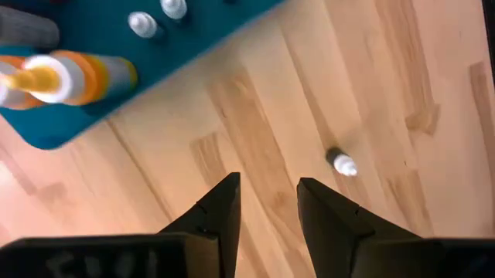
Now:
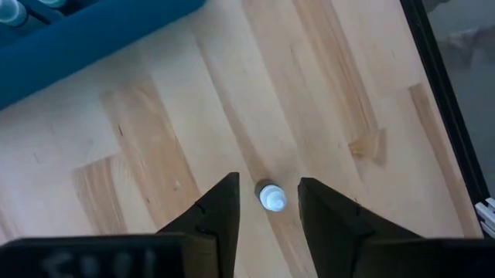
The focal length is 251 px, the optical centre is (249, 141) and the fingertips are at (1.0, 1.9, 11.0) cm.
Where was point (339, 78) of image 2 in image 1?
[405, 61]
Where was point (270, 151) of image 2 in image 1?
[339, 126]
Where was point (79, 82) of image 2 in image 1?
[189, 75]
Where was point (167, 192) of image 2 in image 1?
[259, 158]
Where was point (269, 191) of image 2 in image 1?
[340, 158]
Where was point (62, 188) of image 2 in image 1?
[183, 156]
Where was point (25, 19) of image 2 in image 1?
[154, 31]
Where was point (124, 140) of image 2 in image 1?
[226, 121]
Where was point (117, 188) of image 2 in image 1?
[222, 156]
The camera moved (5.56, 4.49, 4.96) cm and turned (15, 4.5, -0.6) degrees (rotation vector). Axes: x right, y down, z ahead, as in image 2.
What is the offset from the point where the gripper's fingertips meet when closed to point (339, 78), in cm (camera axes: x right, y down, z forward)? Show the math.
In image 1: (405, 61)
Lens distortion: small
With the camera's turn undone = (405, 61) rotated by (-15, -4.5, 0.6) degrees = (373, 133)
Shift in y = 133 - 78 = 55 px
Pixels from centre = 133 - 141 = -8 px
Depth = (focal length * move down - pixels from centre * move ahead) / shift = (251 * 4.49 - (-8) * 4.96) / 55 = (1126.99 - (-39.68)) / 55 = 1166.67 / 55 = 21.2 cm
Right of the camera = (x - centre x) * depth / focal length = (339 - 249) * 21.2 / 251 = 7.6 cm
Down from the camera = (y - centre y) * depth / focal length = (78 - 141) * 21.2 / 251 = -5.3 cm
From the fingertips = (right, down, depth) - fingertips = (7.6, -5.3, 21.2) - (1.0, 1.9, 11.0) = (6.6, -7.2, 10.2) cm
Is that point where the fingertips would close? no
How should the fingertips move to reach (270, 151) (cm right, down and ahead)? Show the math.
In image 1: (339, 126)
Lens distortion: small
With the camera's turn undone = (339, 126) rotated by (-15, -4.5, 0.6) degrees = (319, 193)
Shift in x = 319 - 270 = 49 px
Pixels from centre = 319 - 249 = 70 px
Depth = (focal length * move right - pixels from centre * move ahead) / shift = (251 * 5.56 - 70 * 4.96) / 49 = (1395.56 - 347.2) / 49 = 1048.36 / 49 = 21.4 cm
Right of the camera = (x - centre x) * depth / focal length = (270 - 249) * 21.4 / 251 = 1.8 cm
Down from the camera = (y - centre y) * depth / focal length = (151 - 141) * 21.4 / 251 = 0.9 cm
From the fingertips = (right, down, depth) - fingertips = (1.8, 0.9, 21.4) - (1.0, 1.9, 11.0) = (0.8, -1.0, 10.4) cm
Is that point where the fingertips would close? no
